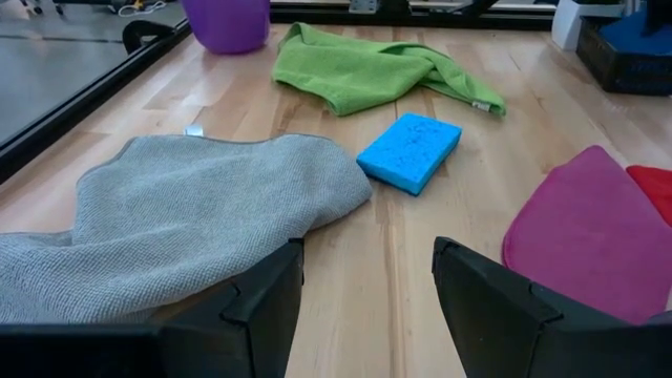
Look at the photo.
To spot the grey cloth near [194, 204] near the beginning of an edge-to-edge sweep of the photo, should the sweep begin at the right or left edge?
Left

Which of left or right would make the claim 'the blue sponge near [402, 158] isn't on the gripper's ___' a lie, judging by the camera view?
Right

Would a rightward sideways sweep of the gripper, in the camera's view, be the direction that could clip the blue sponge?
Yes

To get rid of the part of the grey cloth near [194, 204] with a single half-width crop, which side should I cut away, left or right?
Left

